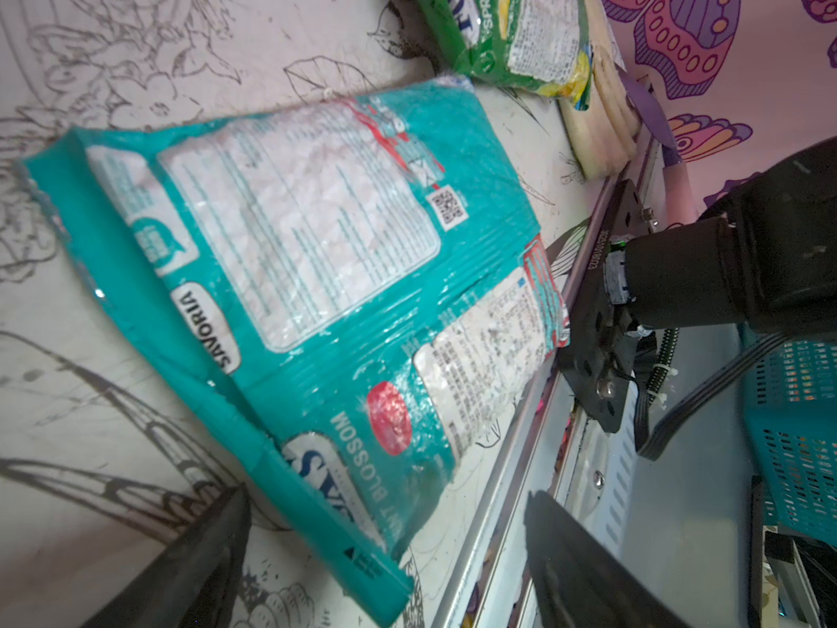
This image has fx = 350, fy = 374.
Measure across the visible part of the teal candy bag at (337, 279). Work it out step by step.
True span ~ 13.1 cm
Edge pixels: (189, 408), (497, 141)
Span in pixels = sqrt((497 - 189)**2 + (408 - 141)**2) = 408 px
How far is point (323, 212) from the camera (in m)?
0.09
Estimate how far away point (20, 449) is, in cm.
7.4
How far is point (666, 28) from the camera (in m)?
0.38
